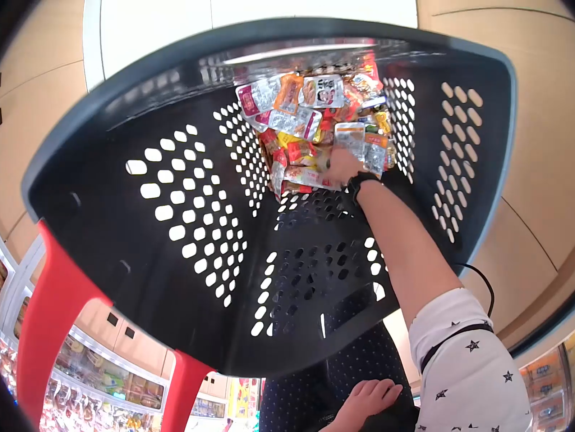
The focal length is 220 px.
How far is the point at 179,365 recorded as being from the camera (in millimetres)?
213

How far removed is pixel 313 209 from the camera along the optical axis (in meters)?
0.54

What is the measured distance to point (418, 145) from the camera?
0.38 metres

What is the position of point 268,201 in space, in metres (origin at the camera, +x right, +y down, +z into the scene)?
(-0.049, -0.038, 0.577)

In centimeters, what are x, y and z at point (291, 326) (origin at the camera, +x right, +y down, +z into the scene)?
(0.5, 18.2, 33.5)

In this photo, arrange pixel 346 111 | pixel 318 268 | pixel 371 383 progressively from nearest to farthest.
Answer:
pixel 371 383
pixel 318 268
pixel 346 111

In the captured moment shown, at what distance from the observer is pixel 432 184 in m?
0.36

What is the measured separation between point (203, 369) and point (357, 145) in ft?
1.86

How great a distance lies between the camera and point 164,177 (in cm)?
23.3

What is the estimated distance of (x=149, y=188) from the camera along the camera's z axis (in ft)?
0.69

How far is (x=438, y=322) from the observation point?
0.481ft

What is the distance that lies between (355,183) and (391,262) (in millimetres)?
161

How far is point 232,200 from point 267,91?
24.1cm

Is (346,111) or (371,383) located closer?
(371,383)

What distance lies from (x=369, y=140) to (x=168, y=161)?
45.3 cm

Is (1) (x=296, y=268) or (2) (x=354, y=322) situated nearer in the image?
(2) (x=354, y=322)

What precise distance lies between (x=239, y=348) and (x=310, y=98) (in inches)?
19.68

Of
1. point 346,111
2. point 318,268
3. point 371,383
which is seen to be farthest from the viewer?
point 346,111

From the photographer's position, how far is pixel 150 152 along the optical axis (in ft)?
0.71

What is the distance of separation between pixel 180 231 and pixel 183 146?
0.12 meters

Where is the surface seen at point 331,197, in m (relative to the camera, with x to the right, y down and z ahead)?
(0.111, -0.047, 0.558)

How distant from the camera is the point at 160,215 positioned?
0.23m
